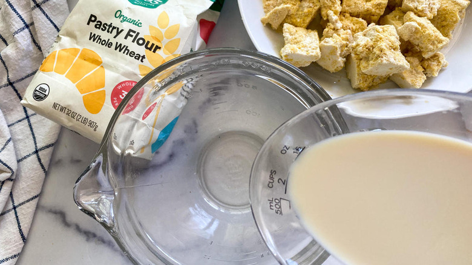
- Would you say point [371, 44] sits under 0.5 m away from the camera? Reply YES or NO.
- YES
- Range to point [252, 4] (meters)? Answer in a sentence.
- It's about 0.305 m away.
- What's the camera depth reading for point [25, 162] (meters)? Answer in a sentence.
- Its depth is about 0.329 m.
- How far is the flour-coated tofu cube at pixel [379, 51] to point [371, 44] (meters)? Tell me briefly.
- Roughly 0.008 m in a straight line.
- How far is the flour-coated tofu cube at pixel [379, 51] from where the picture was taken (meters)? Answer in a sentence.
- I'd say 0.282 m.
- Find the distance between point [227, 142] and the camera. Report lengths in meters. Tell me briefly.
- Looks like 0.317 m.
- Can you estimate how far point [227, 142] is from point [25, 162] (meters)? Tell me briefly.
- Close to 0.131 m.
